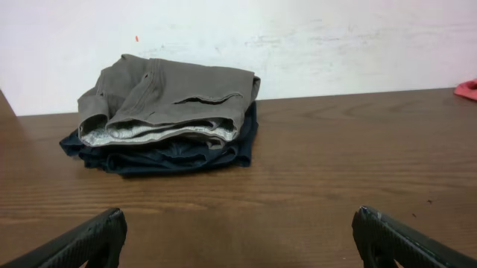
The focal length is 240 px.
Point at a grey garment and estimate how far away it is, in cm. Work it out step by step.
Position in the image: (158, 99)
Endpoints: (78, 101), (256, 94)
Apparent size = √((256 - 78)² + (101 - 94)²) = 178 px
Real size ≈ 29.9 cm
Distance = focal length × real size / apparent size = 240 × 29.9 / 178 = 40.3 cm
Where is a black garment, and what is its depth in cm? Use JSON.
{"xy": [176, 155], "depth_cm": 35.0}
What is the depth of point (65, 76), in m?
0.57
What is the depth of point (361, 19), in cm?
53.5
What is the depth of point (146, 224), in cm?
30.7
